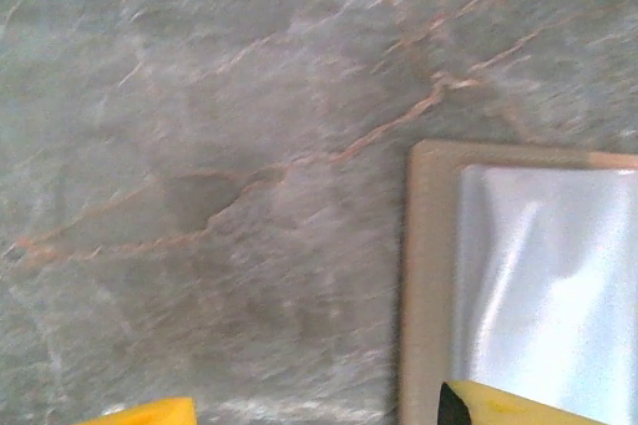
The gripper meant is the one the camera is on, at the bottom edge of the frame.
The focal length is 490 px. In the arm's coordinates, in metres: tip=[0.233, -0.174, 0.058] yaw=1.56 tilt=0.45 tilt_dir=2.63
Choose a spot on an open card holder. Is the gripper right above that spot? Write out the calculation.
Open card holder: pixel (429, 300)
Going straight down, the gripper lands at: (279, 335)
Gap right in the image ≈ 0.047 m
Gap up in the image ≈ 0.008 m
Image right, in the arm's axes = (cos(yaw), sin(yaw)) = (cos(1.56), sin(1.56)) = (0.011, 1.000)
Image up, in the arm's axes = (-sin(yaw), cos(yaw)) = (-1.000, 0.011)
Move = gap right × image right + gap up × image up = 0.047 × (0.011, 1.000) + 0.008 × (-1.000, 0.011) = (-0.007, 0.047) m
New position = tip + move = (0.233, -0.174) + (-0.007, 0.047) = (0.226, -0.127) m
Distance to move = √((-0.007)² + 0.047²) = 0.048 m
Lined up (within 0.02 m)? 0.048 ≥ 0.02, so no
